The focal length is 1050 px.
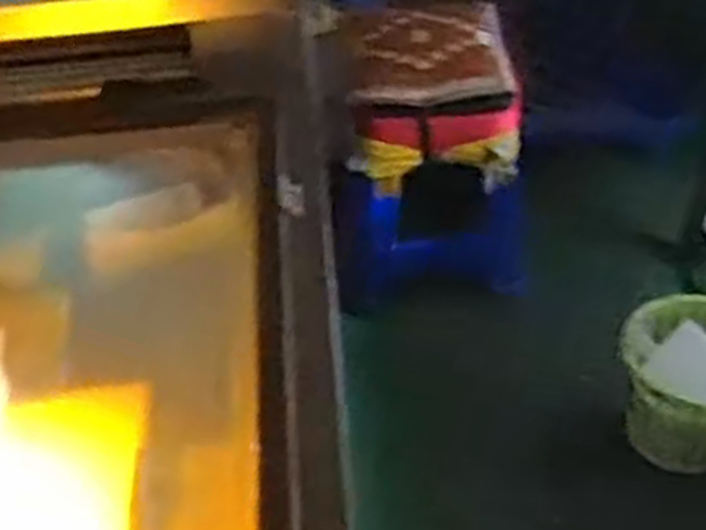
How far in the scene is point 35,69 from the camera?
120.6 cm

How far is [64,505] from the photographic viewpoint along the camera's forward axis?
104.1cm

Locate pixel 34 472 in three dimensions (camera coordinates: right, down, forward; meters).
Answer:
(-0.318, 0.207, 1.030)

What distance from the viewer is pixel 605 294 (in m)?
2.119

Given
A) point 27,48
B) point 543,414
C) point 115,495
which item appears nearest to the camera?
point 115,495

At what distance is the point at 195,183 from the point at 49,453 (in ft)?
1.119

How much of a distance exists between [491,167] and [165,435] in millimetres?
1101

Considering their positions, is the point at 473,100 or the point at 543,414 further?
the point at 543,414

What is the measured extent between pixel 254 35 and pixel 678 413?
3.021 ft

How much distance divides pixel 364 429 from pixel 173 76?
37.86 inches

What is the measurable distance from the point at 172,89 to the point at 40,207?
211mm

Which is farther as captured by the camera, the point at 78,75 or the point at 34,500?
the point at 78,75

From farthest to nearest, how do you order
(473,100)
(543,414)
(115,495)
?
(543,414) → (473,100) → (115,495)

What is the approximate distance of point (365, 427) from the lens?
1.996 meters

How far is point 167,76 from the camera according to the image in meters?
1.226

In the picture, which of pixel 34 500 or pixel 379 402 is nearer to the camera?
pixel 34 500

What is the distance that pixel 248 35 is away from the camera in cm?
120.5

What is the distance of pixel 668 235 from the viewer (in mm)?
2124

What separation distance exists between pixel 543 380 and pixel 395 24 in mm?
746

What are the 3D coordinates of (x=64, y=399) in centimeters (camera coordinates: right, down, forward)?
(-29.8, 13.8, 106.8)

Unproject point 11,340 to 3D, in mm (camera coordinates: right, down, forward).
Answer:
(-359, 79, 1088)

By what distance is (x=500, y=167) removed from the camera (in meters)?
2.000

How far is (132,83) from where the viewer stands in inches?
48.45
